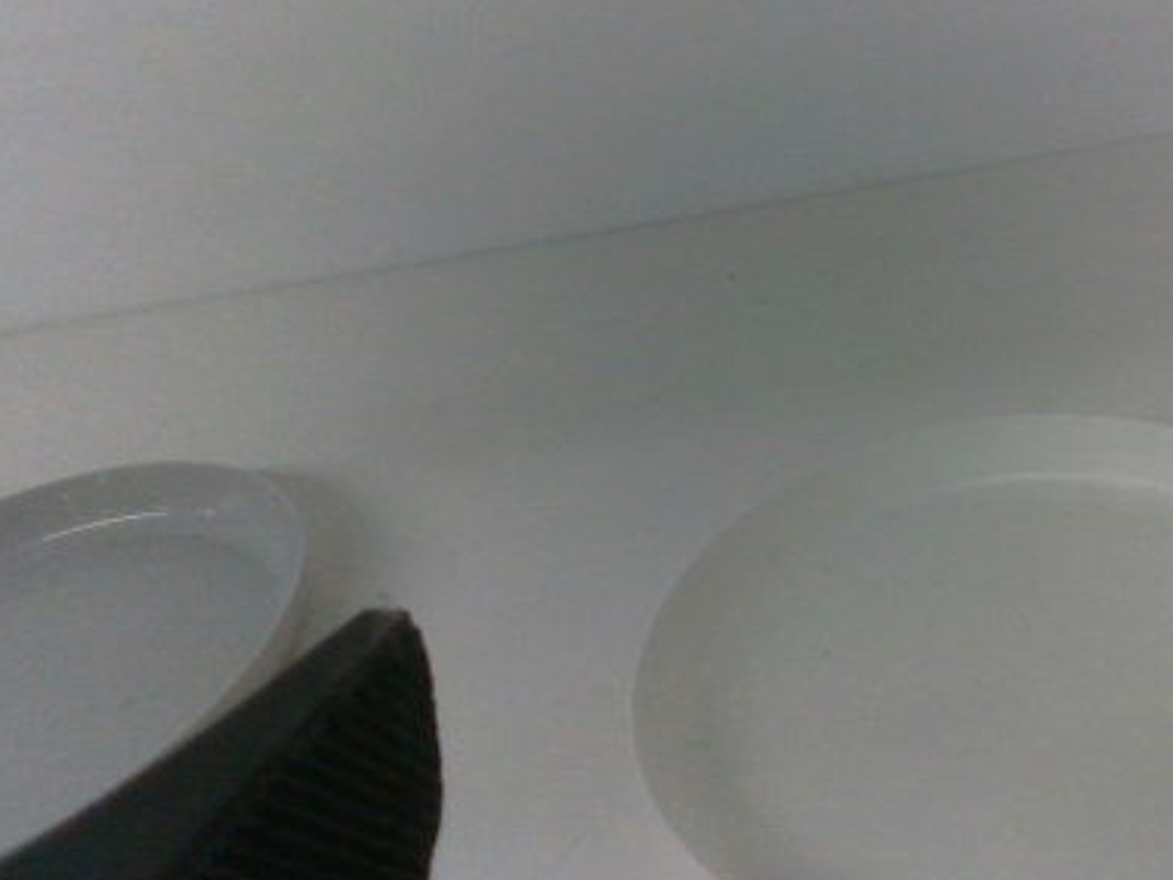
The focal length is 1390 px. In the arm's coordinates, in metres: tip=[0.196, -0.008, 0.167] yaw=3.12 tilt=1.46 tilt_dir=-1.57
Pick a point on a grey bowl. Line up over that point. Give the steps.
Grey bowl: pixel (16, 656)
Going straight down, the gripper lands: below the image
Offset right in the image ≈ -0.276 m
Offset up in the image ≈ 0.251 m
Image right, in the arm's axes = (cos(yaw), sin(yaw)) = (cos(3.12), sin(3.12)) = (-1.000, 0.022)
Image up, in the arm's axes = (-sin(yaw), cos(yaw)) = (-0.022, -1.000)
Move = offset right · image right + offset up · image up = -0.276 · (-1.000, 0.022) + 0.251 · (-0.022, -1.000) = (0.270, -0.257) m
Target = tip + move = (0.196, -0.008) + (0.270, -0.257) = (0.466, -0.265) m
Length of the move = √(0.270² + (-0.257)²) = 0.373 m
Lined up to begin with (within 0.02 m)? 0.373 ≥ 0.02, so no
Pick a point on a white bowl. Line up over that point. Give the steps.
White bowl: pixel (1032, 628)
Going straight down, the gripper lands: below the image
Offset right in the image ≈ 0.031 m
Offset up in the image ≈ 0.199 m
Image right, in the arm's axes = (cos(yaw), sin(yaw)) = (cos(3.12), sin(3.12)) = (-1.000, 0.022)
Image up, in the arm's axes = (-sin(yaw), cos(yaw)) = (-0.022, -1.000)
Move = offset right · image right + offset up · image up = 0.031 · (-1.000, 0.022) + 0.199 · (-0.022, -1.000) = (-0.035, -0.198) m
Target = tip + move = (0.196, -0.008) + (-0.035, -0.198) = (0.161, -0.206) m
Length of the move = √((-0.035)² + (-0.198)²) = 0.201 m
Lined up to begin with (within 0.02 m)? 0.201 ≥ 0.02, so no
